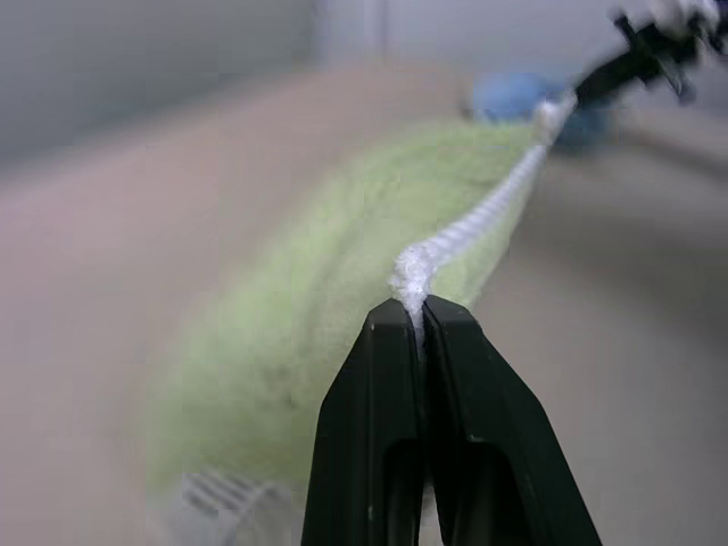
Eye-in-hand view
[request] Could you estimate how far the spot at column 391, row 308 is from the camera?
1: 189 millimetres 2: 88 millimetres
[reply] 2
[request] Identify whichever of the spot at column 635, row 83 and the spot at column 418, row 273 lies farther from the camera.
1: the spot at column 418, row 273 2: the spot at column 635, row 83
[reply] 2
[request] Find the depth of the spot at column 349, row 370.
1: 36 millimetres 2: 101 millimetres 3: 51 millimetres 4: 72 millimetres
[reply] 4
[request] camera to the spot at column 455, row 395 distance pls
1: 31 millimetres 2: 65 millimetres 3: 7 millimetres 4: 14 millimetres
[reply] 2
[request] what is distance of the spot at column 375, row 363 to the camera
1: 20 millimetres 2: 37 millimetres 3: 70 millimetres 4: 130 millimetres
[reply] 3
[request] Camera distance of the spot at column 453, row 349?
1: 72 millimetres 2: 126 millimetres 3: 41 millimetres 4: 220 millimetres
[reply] 1
